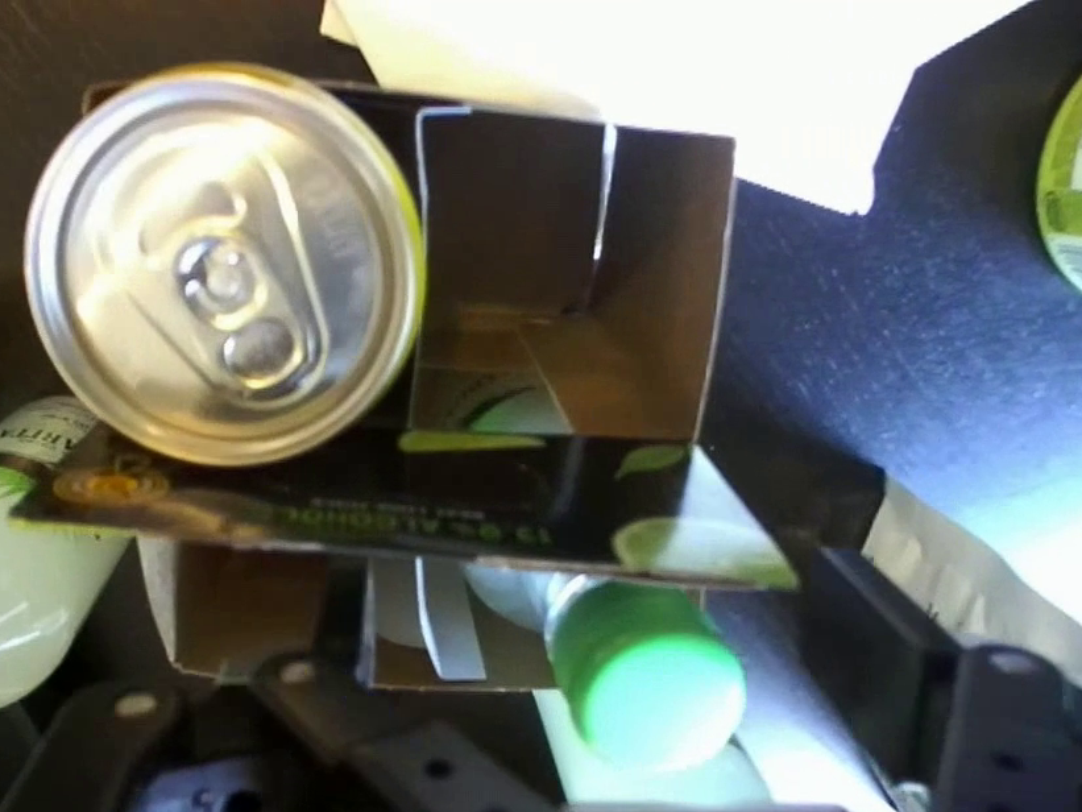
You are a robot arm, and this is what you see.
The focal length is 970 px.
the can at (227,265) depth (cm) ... 13.9
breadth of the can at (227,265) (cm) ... 5.7
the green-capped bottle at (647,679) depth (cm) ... 13.9
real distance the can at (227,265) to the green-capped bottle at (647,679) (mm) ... 85
